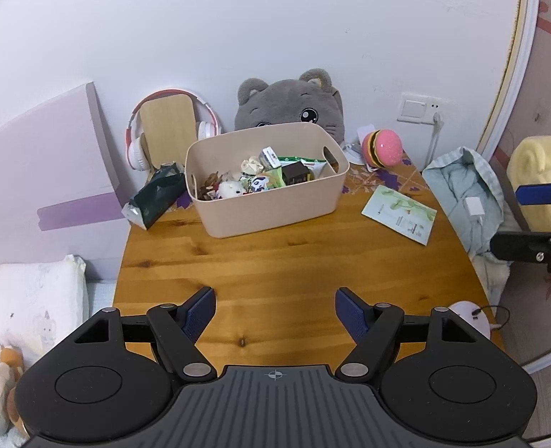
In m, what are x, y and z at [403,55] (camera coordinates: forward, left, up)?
(0.513, -0.310, 0.417)

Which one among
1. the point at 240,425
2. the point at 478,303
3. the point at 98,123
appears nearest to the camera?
the point at 240,425

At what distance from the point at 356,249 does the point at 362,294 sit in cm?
9.2

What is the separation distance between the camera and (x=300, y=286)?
44.3 cm

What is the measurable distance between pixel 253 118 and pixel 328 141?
0.17 metres

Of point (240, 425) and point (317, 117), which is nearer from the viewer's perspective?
point (240, 425)

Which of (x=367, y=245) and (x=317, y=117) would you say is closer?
(x=367, y=245)

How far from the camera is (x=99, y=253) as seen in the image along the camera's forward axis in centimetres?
74.2

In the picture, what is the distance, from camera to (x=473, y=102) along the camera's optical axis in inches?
23.93

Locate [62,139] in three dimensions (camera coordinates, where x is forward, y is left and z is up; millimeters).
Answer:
(484, 526, 211)

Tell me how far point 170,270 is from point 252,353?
21.4 centimetres

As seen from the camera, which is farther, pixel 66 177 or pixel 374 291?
pixel 66 177

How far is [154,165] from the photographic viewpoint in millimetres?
608

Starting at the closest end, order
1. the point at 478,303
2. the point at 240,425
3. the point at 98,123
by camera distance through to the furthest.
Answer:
1. the point at 240,425
2. the point at 478,303
3. the point at 98,123

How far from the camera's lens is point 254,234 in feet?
1.69

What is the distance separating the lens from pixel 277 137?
0.57m

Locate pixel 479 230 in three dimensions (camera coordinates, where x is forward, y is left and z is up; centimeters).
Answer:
(54.6, -52.0, -1.3)

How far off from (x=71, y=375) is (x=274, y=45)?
2.018 feet

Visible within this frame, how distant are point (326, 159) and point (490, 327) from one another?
48.1 centimetres

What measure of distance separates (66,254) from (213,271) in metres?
0.66

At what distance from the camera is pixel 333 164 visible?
572 millimetres

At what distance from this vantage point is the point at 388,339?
0.07 meters

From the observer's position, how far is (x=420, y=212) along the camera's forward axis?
545mm
